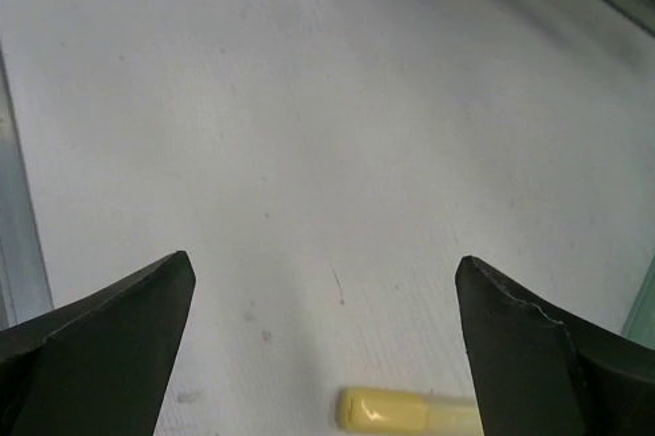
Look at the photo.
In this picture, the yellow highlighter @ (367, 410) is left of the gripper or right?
right
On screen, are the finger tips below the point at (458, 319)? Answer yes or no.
no
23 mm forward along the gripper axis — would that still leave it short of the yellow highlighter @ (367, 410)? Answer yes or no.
no
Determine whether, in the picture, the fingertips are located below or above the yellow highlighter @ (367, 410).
above
